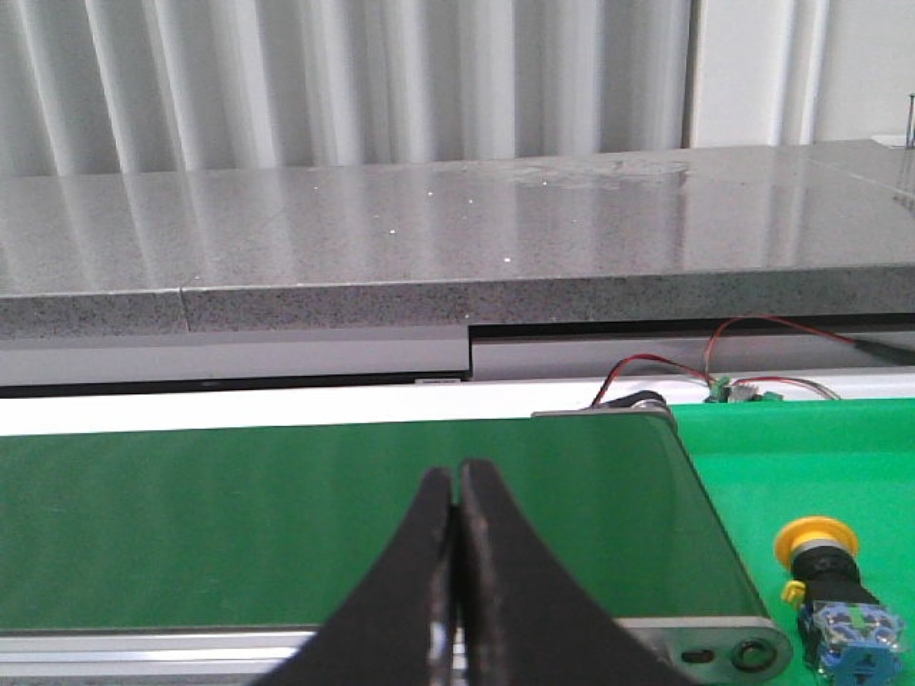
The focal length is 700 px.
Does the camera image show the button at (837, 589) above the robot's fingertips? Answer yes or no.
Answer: No
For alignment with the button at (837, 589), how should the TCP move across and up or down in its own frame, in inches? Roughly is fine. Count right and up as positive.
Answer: (7, -6)
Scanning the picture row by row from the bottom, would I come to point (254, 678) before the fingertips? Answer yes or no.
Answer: Yes
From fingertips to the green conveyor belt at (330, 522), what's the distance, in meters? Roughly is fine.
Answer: 0.22
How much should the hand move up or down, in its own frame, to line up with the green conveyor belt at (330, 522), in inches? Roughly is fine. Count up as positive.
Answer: -5
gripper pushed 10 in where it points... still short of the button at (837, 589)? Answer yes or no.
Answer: No
